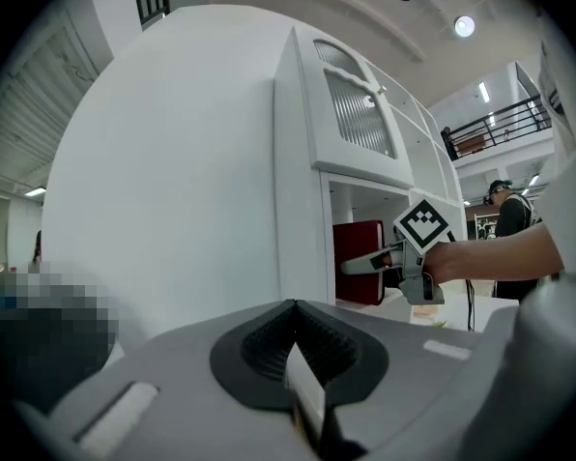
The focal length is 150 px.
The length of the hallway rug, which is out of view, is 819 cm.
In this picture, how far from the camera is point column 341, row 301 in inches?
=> 11.3 in
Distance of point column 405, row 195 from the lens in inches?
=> 12.0 in
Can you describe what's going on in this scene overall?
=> A wide-angle view from a gripper shows a tall white cabinet inside a bright indoor space. On the right, someone's arm reaches out with a hand-held gripper that carries a black-and-white square marker, next to a dark red object in an open compartment. Other people and an upper level are visible in the background.
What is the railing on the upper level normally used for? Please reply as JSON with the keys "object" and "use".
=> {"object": "railing", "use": "keeping people from falling off a raised edge"}
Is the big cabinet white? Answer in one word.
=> Yes
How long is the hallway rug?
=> The hallway rug is 819 cm long.
